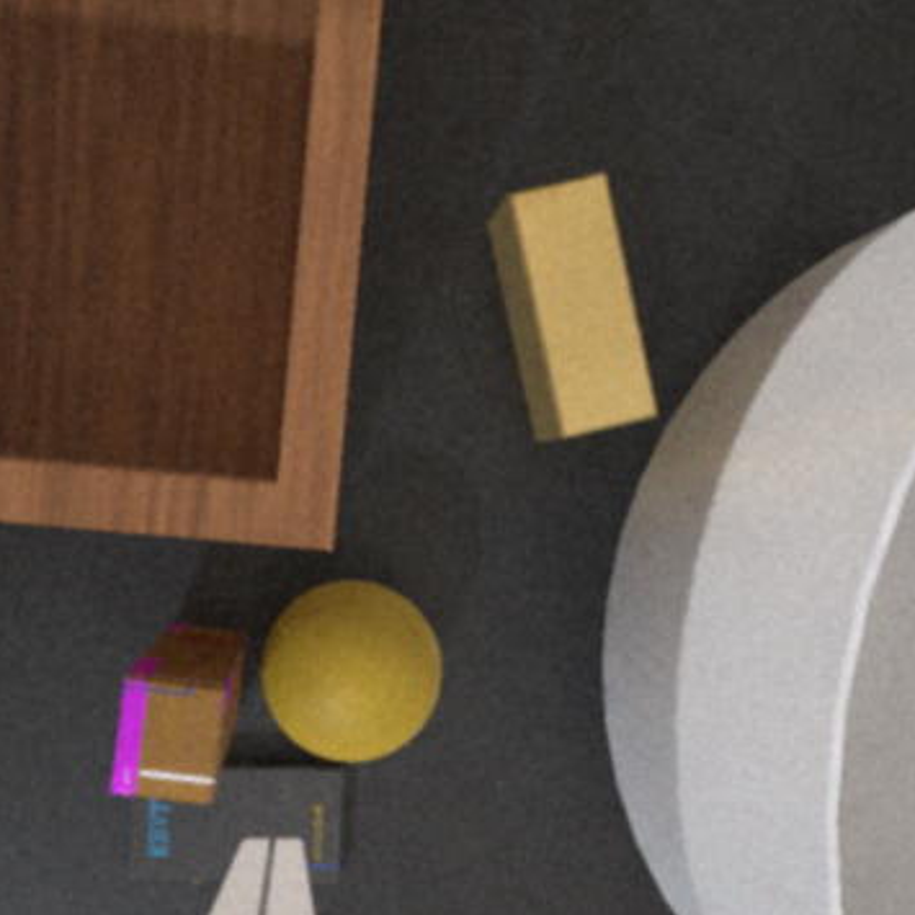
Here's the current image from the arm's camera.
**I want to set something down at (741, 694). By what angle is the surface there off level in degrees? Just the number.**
89

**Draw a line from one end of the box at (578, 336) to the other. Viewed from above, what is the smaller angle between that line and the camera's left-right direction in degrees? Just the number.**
77

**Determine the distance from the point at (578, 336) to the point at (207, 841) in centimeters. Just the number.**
14.2

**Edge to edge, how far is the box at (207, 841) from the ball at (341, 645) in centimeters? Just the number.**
0.9

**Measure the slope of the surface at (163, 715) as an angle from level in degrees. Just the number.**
0

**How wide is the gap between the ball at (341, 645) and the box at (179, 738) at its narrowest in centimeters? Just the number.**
0.5

